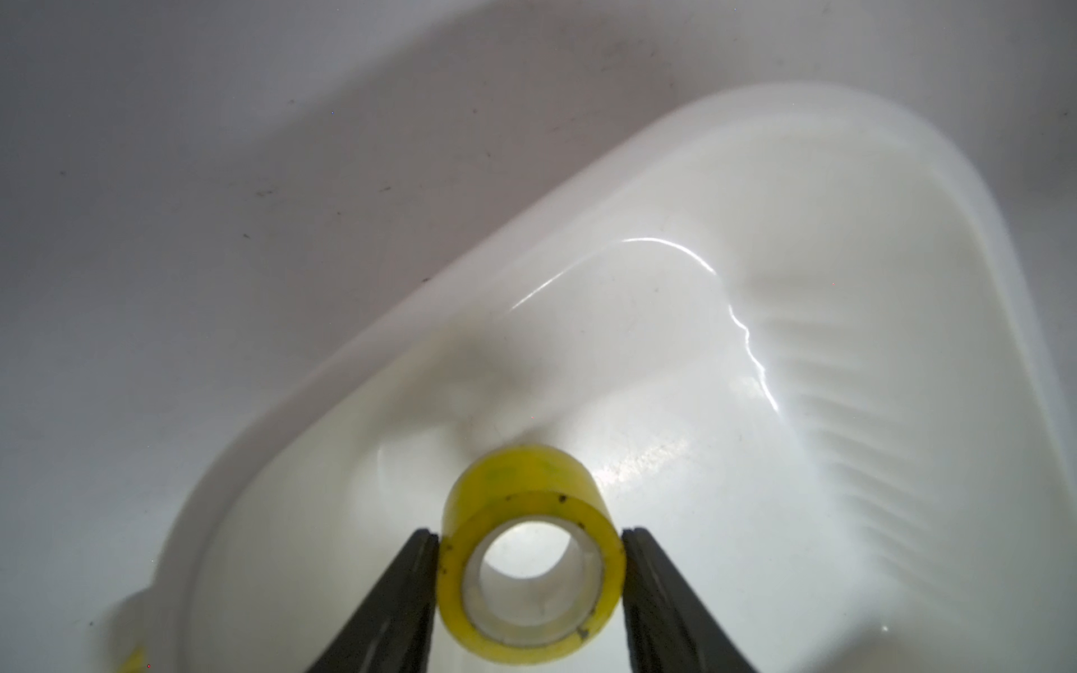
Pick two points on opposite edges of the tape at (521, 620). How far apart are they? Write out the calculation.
Actual size ≈ 4.0 cm
Opposite edges: (440, 548), (625, 562)
Size in pixels = √((625 − 440)² + (562 − 548)²) = 186 px
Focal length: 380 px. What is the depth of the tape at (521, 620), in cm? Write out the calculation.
Distance = focal length × actual size / size in pixels = 380 × 4.0 / 186 = 8.2 cm
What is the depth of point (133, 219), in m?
0.11
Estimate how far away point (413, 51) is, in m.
0.11
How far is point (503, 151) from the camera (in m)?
0.11
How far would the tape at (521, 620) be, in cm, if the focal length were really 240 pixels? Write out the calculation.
Distance = focal length × actual size / size in pixels = 240 × 4.0 / 186 = 5.2 cm
